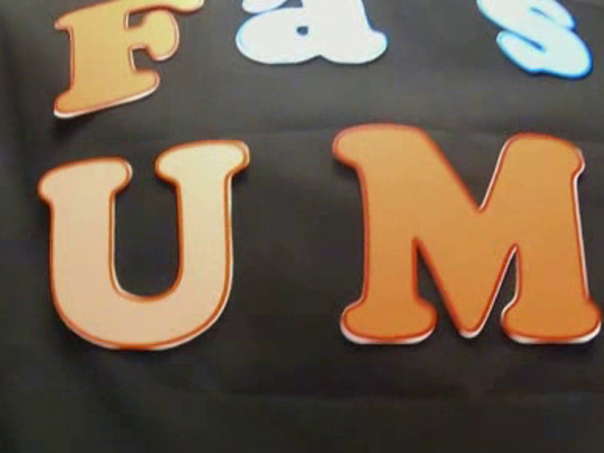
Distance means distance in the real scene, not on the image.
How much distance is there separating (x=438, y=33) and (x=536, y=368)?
0.577m

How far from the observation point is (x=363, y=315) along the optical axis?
597mm

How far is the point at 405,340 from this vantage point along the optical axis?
58.6cm

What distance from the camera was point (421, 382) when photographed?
0.572 metres

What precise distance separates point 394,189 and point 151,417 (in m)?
0.464

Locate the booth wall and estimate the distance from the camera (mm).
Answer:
(394, 436), 556 mm

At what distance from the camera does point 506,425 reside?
550 millimetres

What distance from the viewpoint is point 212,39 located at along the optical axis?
76.1 centimetres

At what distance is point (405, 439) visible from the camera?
21.82 inches

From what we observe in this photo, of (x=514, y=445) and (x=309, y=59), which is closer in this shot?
(x=514, y=445)

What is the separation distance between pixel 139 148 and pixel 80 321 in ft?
0.982

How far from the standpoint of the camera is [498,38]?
0.733 m

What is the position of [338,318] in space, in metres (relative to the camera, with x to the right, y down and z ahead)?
(0.046, 0.124, 0.601)

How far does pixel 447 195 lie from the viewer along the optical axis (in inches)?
24.88

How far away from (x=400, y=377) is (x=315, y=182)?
0.296 metres

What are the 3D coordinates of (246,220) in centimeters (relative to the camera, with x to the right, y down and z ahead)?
(-7.0, -0.9, 64.6)
